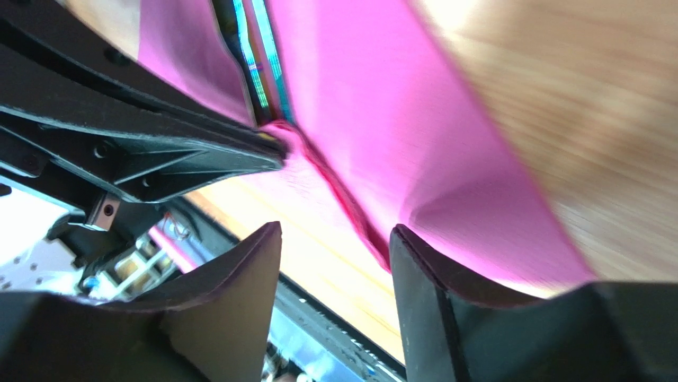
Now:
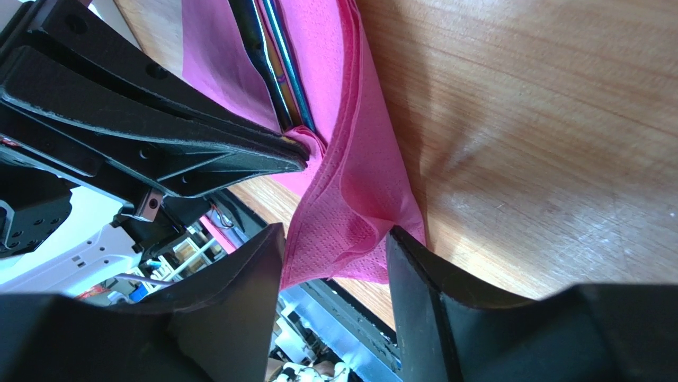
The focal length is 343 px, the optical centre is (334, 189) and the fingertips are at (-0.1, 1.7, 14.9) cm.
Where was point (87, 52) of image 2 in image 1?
[32, 30]
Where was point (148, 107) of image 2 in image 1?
[108, 97]
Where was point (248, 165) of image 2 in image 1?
[221, 165]
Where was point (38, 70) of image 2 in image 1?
out of view
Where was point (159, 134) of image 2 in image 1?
[121, 128]
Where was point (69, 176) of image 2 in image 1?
[2, 177]
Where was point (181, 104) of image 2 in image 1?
[147, 95]
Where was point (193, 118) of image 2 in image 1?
[161, 111]
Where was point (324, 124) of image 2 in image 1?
[308, 117]
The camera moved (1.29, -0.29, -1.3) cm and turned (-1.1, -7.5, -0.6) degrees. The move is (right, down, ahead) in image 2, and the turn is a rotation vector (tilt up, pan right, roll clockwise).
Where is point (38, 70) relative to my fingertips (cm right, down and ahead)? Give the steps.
Match in image 1: out of view, so can't triangulate
Estimated depth ≈ 13.0 cm
Right of the camera ≈ -11.4 cm
Down from the camera ≈ -4.6 cm
Offset = (right, down, depth) - fingertips = (-11.4, -4.6, 13.0) - (-0.1, 1.7, 14.9) = (-11.3, -6.3, -1.9) cm
If I closed now, would that point be between the fingertips? no
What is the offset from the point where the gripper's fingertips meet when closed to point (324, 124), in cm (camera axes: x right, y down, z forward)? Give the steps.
Match in image 1: (308, 117)
Lens distortion: small
Without the rotation = (308, 117) rotated by (1.1, 7.5, 0.6) degrees = (354, 110)
Shift in x = 354 - 324 = 30 px
Pixels from centre = 354 - 334 = 20 px
Depth = (focal length * move right - pixels from centre * move ahead) / shift = (343 * 1.29 - 20 * (-1.3)) / 30 = (442.47 - (-26)) / 30 = 468.47 / 30 = 15.6 cm
Right of the camera = (x - centre x) * depth / focal length = (324 - 334) * 15.6 / 343 = -0.5 cm
Down from the camera = (y - centre y) * depth / focal length = (124 - 189) * 15.6 / 343 = -3.0 cm
Offset = (right, down, depth) - fingertips = (-0.5, -3.0, 15.6) - (-0.1, 1.7, 14.9) = (-0.4, -4.7, 0.7) cm
If I closed now, would that point be between the fingertips? no
